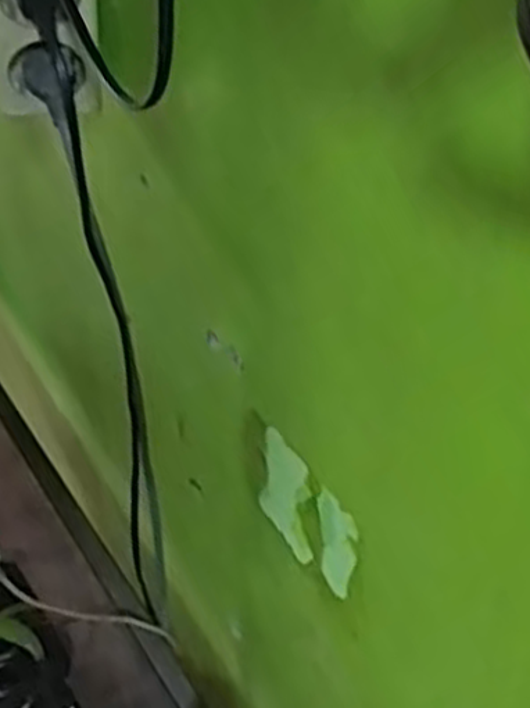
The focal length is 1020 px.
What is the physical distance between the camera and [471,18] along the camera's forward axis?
0.944 feet

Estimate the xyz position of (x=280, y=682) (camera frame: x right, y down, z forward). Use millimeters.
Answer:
(12, 241, 725)

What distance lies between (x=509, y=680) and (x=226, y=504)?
28.5cm

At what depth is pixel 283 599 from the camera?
656 mm

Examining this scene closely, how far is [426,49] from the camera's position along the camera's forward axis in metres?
0.311

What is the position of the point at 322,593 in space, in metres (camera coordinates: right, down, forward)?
(0.034, 0.142, 0.590)

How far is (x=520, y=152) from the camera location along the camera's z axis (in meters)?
0.290

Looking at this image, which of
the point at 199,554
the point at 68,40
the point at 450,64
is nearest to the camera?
the point at 450,64

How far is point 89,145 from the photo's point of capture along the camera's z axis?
0.585 m

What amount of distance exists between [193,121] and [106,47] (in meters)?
0.070

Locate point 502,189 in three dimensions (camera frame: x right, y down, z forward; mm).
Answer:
(70, -48, 304)

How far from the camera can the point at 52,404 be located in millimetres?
1077

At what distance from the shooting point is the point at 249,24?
1.387 feet

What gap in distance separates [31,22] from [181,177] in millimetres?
107

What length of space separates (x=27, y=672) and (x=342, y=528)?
0.241 m

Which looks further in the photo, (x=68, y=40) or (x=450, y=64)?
(x=68, y=40)

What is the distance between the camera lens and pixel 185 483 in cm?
73.4

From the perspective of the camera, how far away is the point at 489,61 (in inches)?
11.35

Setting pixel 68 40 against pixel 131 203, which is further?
pixel 131 203

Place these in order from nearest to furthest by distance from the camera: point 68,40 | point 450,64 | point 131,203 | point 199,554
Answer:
point 450,64 < point 68,40 < point 131,203 < point 199,554

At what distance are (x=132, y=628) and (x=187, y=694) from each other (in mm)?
69

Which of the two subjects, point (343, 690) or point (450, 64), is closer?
point (450, 64)

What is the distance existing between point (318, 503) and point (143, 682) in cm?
32.2
